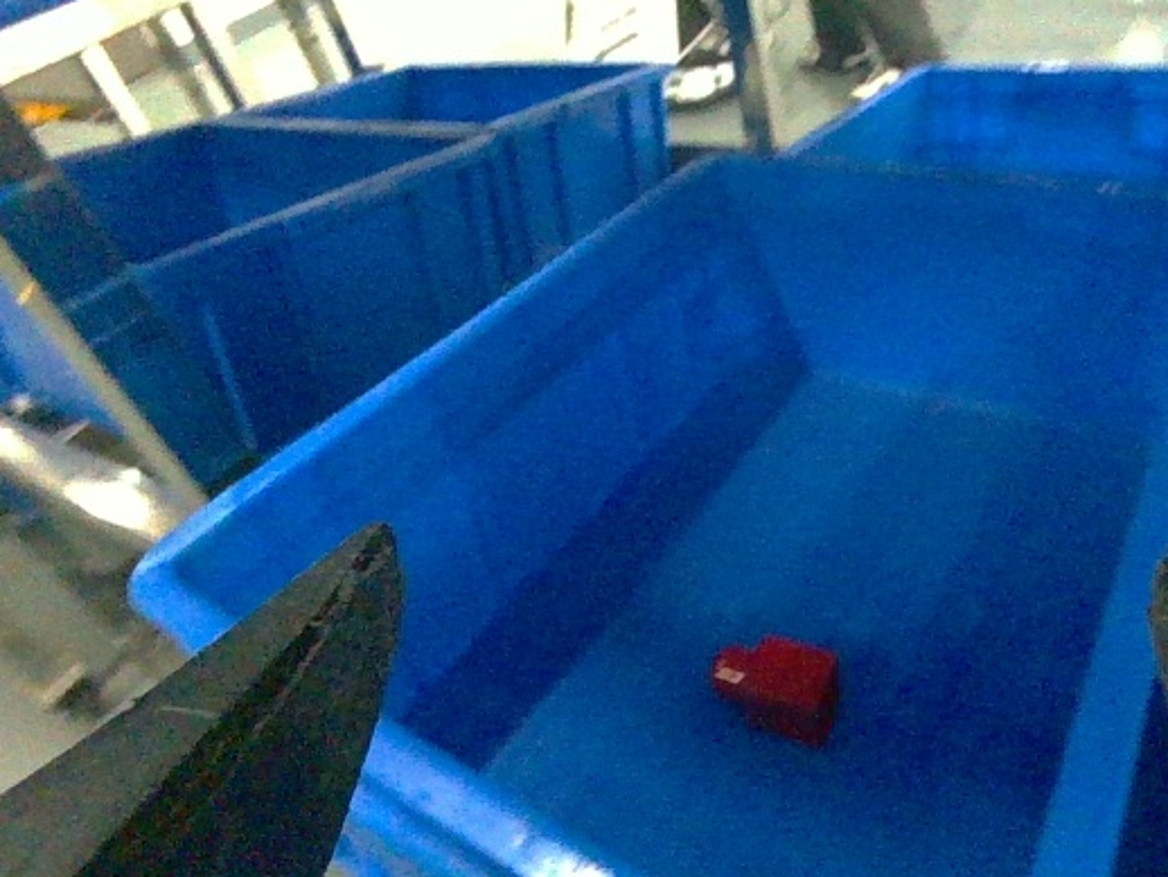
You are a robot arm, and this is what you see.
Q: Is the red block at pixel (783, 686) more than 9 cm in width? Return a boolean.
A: False
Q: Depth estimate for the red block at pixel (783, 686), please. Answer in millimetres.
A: 413 mm
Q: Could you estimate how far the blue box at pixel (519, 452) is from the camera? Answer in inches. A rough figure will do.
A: 19 in
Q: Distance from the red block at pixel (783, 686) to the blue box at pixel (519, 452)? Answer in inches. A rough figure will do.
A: 7 in
